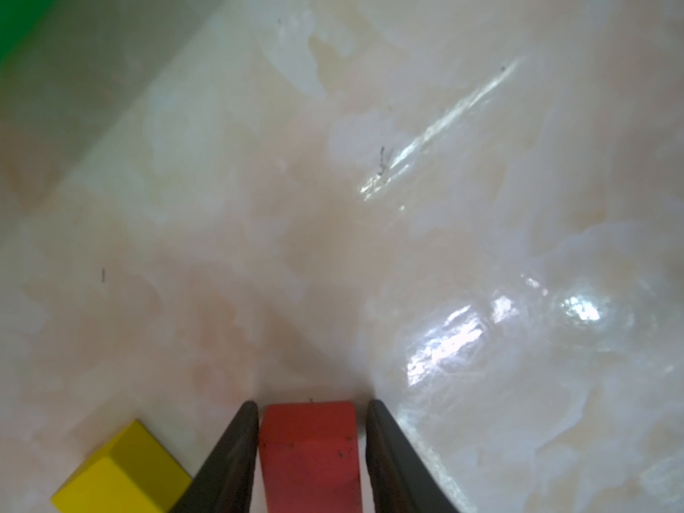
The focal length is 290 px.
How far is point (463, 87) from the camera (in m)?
0.07
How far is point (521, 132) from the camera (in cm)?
7.6
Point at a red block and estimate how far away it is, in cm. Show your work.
Pixel: (309, 455)
Edge pixels: (261, 461), (358, 456)
Size in pixels = √((358 - 261)² + (461 - 456)²) = 97 px
Physical size ≈ 2.8 cm
Depth = focal length × physical size / size in pixels = 290 × 2.8 / 97 = 8.4 cm
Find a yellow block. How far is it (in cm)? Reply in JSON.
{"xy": [129, 478], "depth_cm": 9.0}
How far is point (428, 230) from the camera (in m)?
0.08
